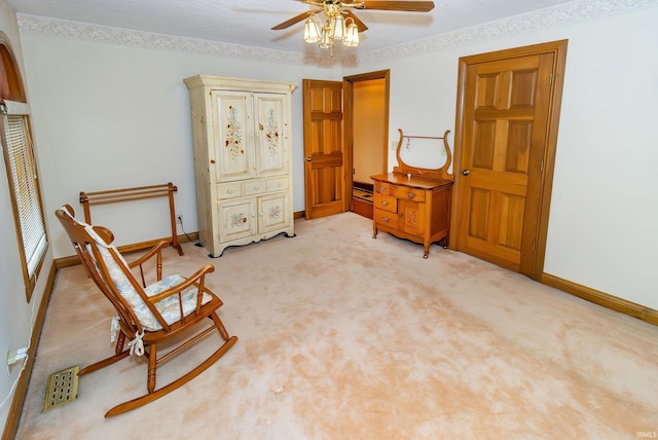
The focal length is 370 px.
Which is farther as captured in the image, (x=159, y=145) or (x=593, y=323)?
(x=159, y=145)

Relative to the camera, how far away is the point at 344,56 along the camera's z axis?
208 inches

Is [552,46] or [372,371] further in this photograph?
[552,46]

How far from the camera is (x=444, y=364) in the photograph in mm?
2330

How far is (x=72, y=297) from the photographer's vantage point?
3240 millimetres

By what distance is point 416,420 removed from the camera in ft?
6.22

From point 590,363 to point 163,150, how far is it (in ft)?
14.4

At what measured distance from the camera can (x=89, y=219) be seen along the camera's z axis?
3.81 m

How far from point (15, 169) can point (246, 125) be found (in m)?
2.10

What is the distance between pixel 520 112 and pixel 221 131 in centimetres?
298

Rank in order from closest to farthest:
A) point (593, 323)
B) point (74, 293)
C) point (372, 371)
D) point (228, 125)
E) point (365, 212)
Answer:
point (372, 371)
point (593, 323)
point (74, 293)
point (228, 125)
point (365, 212)

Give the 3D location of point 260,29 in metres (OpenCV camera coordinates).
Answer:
(-0.70, -1.96, 3.84)

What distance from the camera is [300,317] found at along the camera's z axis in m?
2.90

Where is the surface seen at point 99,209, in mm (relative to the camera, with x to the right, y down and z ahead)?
(-2470, -116, 4027)

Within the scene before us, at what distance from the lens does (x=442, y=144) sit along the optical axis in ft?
14.1

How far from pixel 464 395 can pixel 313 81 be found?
444 centimetres

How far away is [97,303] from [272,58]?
3.60m

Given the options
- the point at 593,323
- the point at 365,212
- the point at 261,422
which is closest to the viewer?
the point at 261,422

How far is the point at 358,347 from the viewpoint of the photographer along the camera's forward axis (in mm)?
2504

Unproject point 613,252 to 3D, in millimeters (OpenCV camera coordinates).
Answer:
(2255, 257, 2973)

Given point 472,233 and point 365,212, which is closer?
point 472,233

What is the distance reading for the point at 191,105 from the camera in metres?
4.33

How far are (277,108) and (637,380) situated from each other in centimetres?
400
